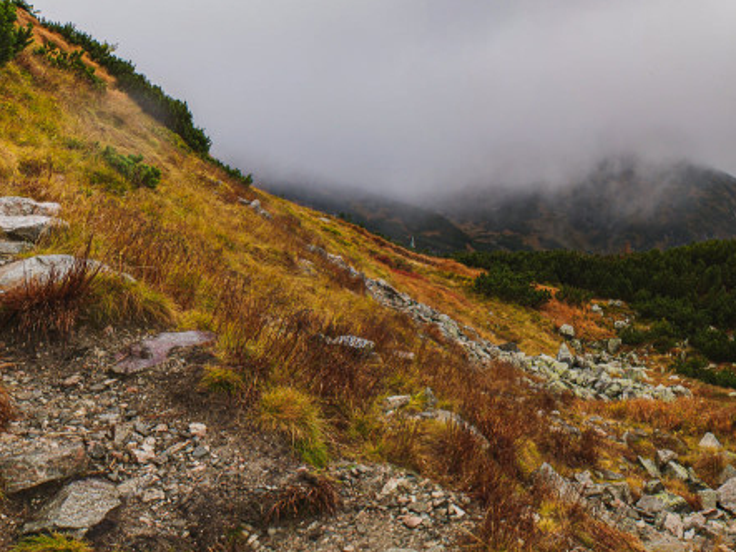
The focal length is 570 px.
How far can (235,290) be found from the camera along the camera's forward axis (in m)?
8.30

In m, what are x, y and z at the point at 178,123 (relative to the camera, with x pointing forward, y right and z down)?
(26.25, -8.63, -7.00)

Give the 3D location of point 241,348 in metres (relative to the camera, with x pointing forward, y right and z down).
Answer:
(6.00, -1.30, 0.74)

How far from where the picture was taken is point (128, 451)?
453cm

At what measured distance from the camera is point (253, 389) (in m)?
5.47

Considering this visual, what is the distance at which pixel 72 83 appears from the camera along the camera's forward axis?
18746 mm

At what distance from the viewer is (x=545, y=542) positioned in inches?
169

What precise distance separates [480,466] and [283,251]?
10392 mm

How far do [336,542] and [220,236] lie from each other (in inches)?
382

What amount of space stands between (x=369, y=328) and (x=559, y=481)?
4.33 meters

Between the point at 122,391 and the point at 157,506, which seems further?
the point at 122,391

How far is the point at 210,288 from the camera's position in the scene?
25.6ft

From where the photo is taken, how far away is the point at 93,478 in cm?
421

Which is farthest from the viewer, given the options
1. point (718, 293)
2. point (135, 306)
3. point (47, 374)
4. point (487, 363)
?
point (718, 293)

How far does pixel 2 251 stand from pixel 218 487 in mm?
4291

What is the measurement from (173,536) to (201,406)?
4.73 ft

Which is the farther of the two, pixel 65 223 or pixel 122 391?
pixel 65 223

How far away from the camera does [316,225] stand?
2981 cm

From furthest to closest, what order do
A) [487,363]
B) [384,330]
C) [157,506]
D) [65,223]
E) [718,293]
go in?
1. [718,293]
2. [487,363]
3. [384,330]
4. [65,223]
5. [157,506]

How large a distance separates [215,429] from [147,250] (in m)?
3.76

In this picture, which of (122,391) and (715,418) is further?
(715,418)

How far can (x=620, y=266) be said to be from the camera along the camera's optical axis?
1025 inches

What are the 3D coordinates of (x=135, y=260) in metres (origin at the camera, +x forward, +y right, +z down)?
(7.44, -2.98, -0.22)
